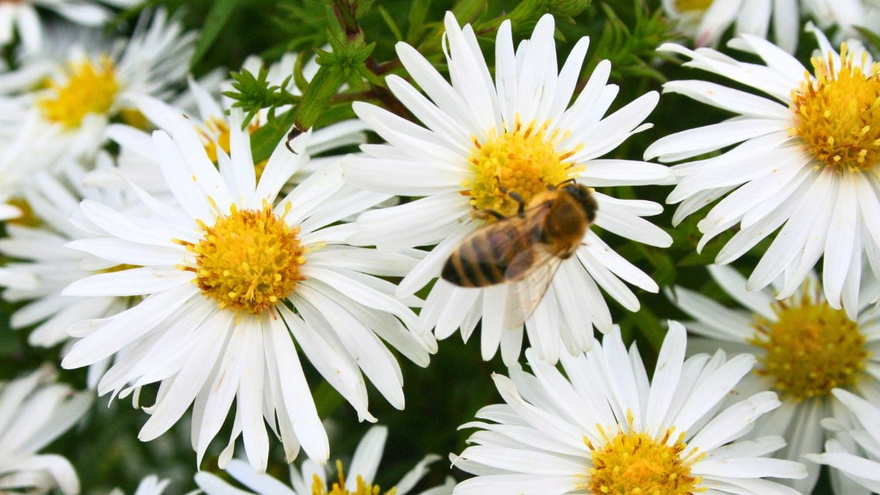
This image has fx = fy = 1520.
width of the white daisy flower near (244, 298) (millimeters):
32
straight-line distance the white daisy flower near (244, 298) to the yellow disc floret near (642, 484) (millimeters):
38
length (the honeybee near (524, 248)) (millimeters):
13
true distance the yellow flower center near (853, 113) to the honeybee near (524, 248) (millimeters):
33
